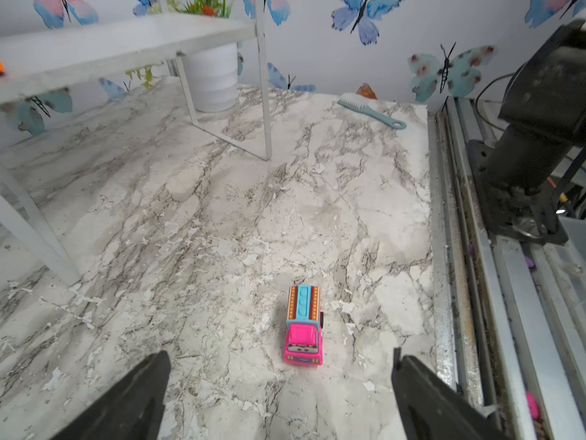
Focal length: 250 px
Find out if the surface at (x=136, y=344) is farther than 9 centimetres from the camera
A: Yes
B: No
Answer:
A
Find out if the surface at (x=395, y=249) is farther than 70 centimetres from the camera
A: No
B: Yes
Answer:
A
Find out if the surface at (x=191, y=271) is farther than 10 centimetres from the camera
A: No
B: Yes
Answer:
B
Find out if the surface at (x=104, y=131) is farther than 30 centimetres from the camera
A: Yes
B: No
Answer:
A
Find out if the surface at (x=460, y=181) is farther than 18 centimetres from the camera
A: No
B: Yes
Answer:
B
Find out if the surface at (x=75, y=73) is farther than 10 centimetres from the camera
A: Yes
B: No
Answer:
A
